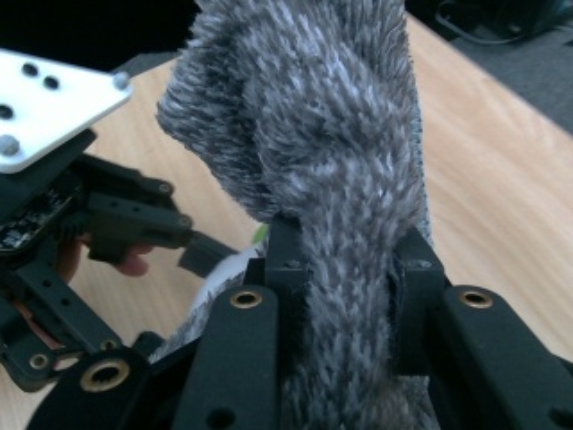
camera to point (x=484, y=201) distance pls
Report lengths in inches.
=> 11.5
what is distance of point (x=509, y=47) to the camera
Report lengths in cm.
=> 128.3
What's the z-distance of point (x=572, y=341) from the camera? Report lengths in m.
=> 0.235
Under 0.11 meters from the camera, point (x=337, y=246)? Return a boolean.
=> true
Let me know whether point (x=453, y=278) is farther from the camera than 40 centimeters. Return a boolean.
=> false
